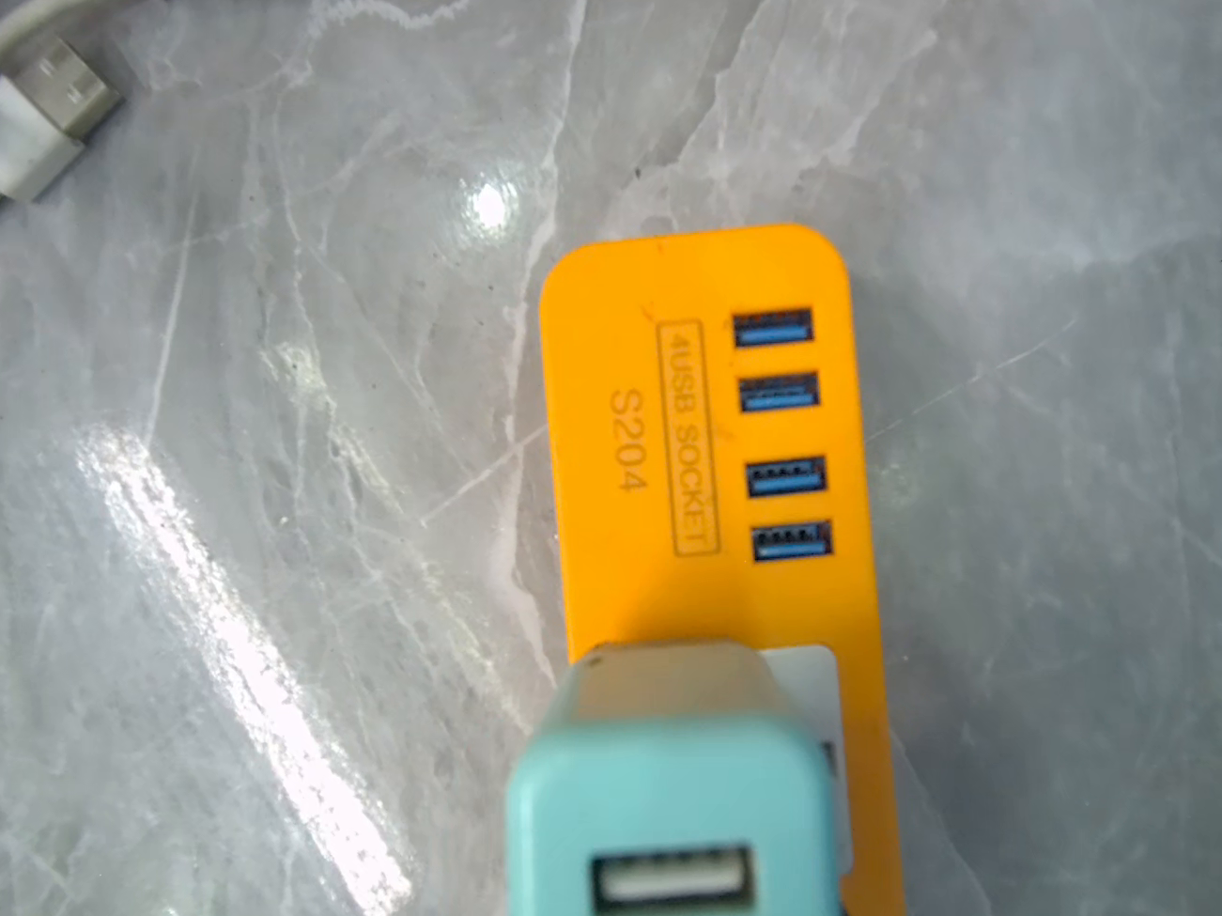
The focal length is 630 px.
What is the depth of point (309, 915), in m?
0.130
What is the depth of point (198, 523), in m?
0.130
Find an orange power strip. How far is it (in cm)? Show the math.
Pixel: (695, 330)
Opposite edges: (570, 645), (878, 618)
Apparent size = sqrt((878 - 570)**2 + (645 - 618)**2) = 309 px
Real size ~ 4.8 cm
Depth = focal length * real size / apparent size = 630 * 4.8 / 309 = 9.8 cm
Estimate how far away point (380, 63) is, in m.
0.129
